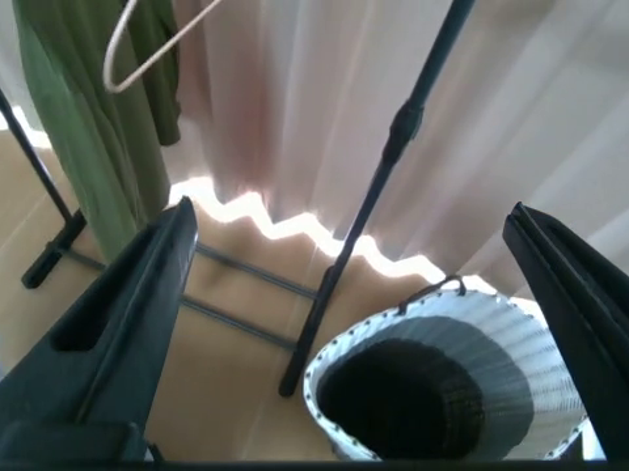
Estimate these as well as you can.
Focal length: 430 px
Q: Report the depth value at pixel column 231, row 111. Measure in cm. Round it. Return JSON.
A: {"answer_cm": 101}
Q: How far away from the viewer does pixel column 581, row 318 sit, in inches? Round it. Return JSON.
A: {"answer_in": 5}
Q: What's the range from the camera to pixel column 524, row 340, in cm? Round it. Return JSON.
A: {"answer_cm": 80}
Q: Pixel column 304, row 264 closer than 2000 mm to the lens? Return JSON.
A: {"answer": true}
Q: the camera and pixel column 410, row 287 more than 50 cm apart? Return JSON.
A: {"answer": true}
